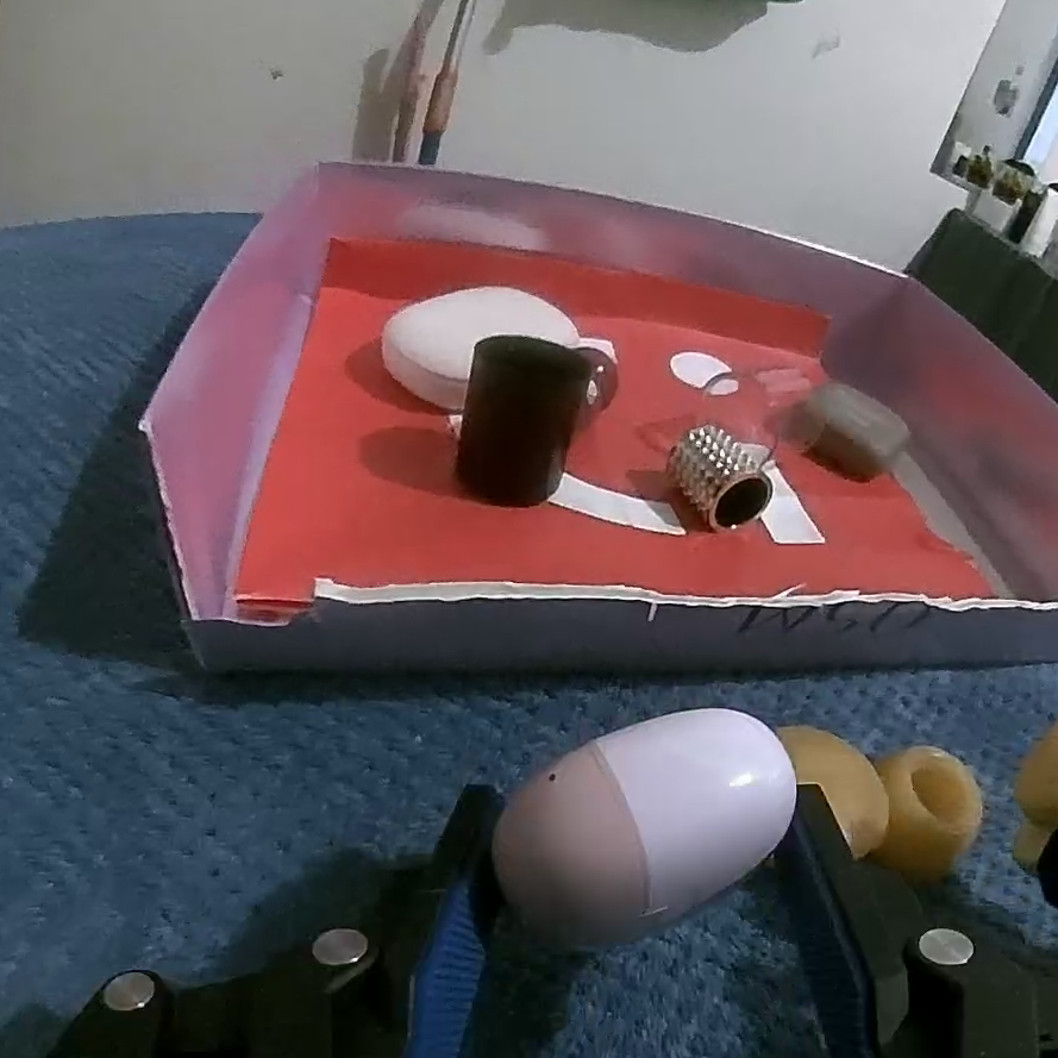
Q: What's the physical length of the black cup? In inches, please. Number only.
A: 2.0
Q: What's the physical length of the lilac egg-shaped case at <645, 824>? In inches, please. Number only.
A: 1.8
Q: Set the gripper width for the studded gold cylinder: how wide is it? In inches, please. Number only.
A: 1.5
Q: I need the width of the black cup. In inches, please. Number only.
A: 1.3
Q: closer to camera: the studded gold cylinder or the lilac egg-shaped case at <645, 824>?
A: lilac egg-shaped case
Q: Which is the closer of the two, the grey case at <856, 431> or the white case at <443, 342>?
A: white case
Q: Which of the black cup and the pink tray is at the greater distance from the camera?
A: black cup
